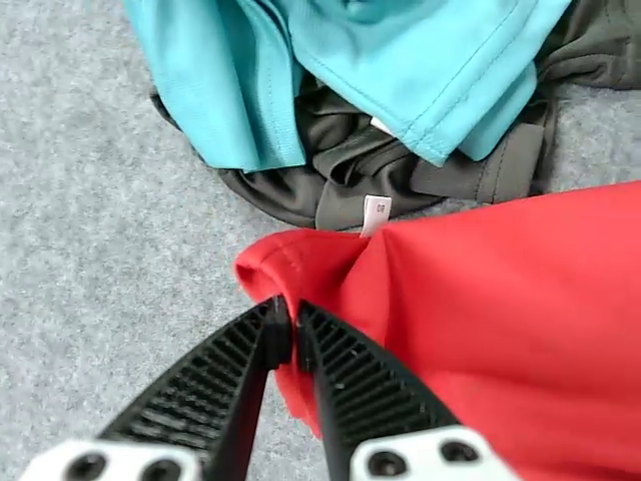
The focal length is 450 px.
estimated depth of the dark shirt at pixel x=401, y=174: 19.3 cm
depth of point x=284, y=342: 12.1 cm
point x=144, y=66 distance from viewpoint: 27.3 cm
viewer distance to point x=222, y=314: 22.0 cm
